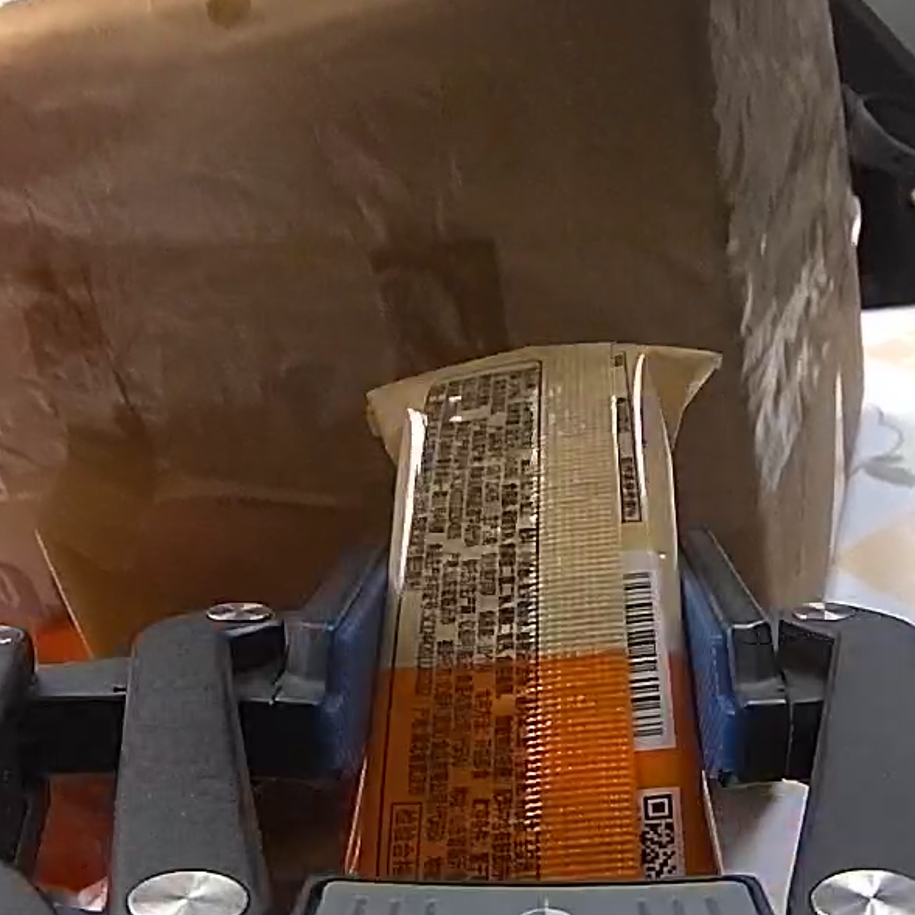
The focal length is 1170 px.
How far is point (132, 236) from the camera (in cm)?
26.9
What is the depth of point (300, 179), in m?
0.246
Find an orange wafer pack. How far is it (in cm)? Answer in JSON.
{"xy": [538, 721], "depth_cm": 10.4}
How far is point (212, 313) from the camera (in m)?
0.271
